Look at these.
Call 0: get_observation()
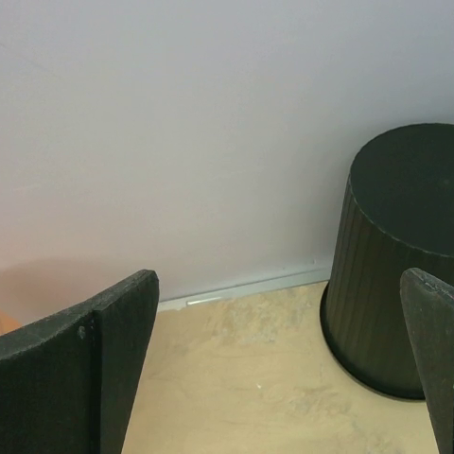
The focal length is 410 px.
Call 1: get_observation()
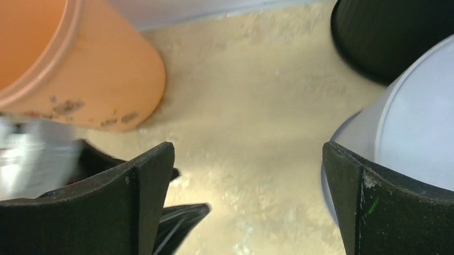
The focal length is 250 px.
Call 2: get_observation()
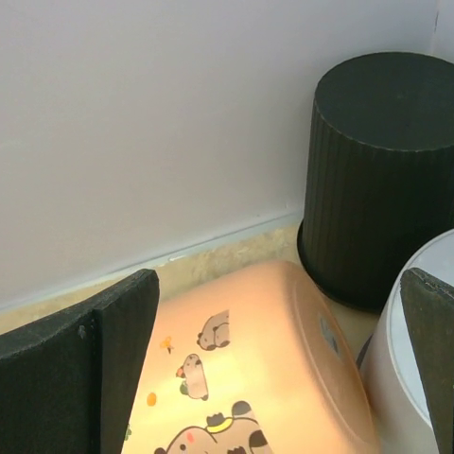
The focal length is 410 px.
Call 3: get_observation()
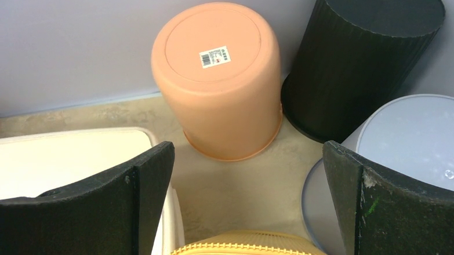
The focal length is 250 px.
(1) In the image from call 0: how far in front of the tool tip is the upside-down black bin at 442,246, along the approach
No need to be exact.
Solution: 120 millimeters
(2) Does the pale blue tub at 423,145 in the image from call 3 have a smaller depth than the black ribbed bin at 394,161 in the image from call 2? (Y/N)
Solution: Y
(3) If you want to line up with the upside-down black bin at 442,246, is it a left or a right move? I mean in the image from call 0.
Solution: Right
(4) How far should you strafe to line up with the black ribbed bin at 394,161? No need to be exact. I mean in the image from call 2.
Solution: Right 109 millimeters
